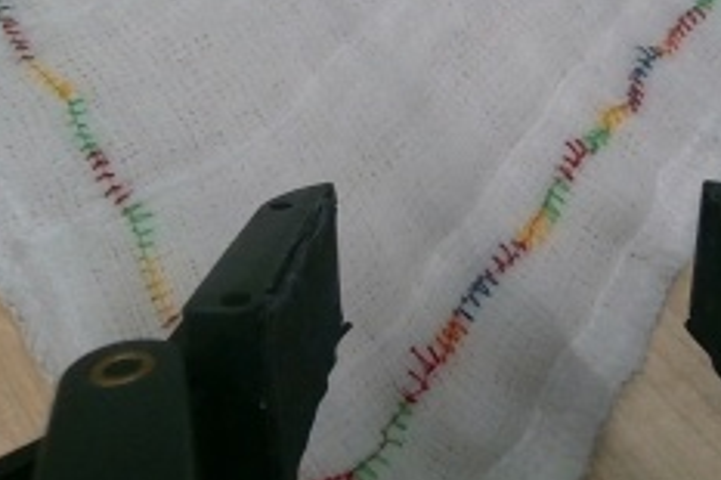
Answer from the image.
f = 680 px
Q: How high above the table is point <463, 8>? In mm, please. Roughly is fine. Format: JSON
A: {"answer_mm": 0}
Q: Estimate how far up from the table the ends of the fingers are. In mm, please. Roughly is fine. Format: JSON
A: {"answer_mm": 27}
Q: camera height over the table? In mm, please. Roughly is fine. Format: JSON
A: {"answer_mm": 127}
